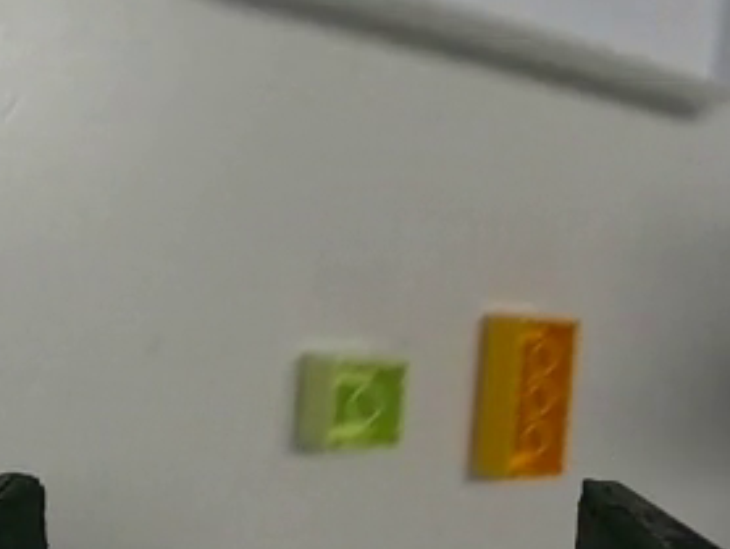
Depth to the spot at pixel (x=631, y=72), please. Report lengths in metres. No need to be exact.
0.42m
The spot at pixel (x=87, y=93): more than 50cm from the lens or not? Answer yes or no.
No
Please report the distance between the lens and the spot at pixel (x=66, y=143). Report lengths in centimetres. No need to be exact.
32cm
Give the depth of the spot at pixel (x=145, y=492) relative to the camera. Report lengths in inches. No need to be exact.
13in
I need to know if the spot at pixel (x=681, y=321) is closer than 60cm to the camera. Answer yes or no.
Yes
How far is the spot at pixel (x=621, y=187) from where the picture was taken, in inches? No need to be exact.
18in
